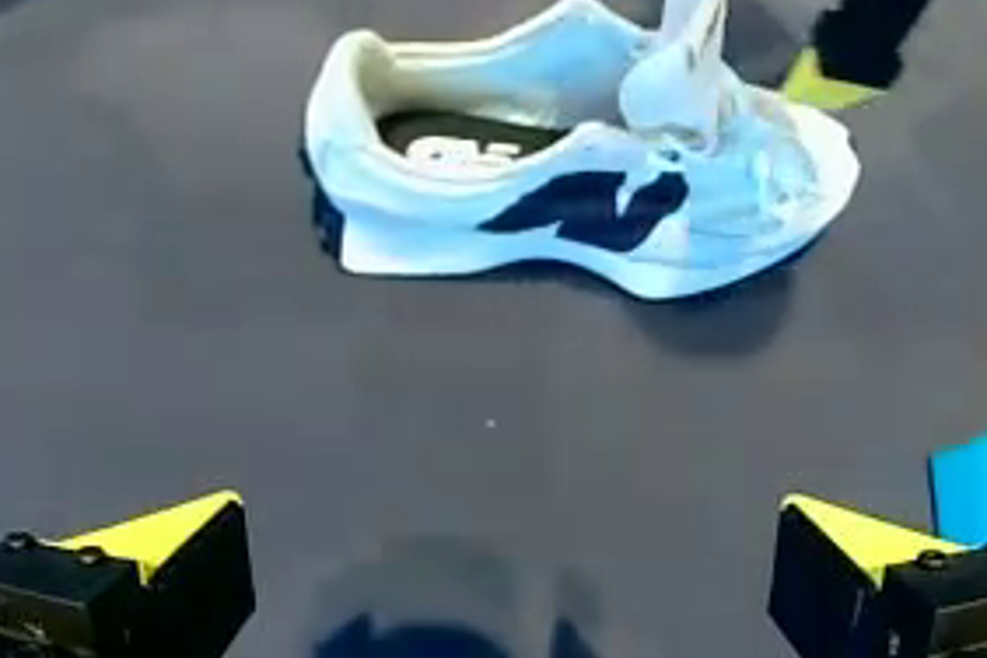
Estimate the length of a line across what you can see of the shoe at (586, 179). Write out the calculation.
Actual size ≈ 14.0 cm
Endpoints: (541, 14), (614, 281)
Size in the image = √((614 - 541)² + (281 - 14)²) = 277 px
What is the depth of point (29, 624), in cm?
6.2
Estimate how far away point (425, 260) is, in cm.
37.1
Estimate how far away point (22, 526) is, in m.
0.298
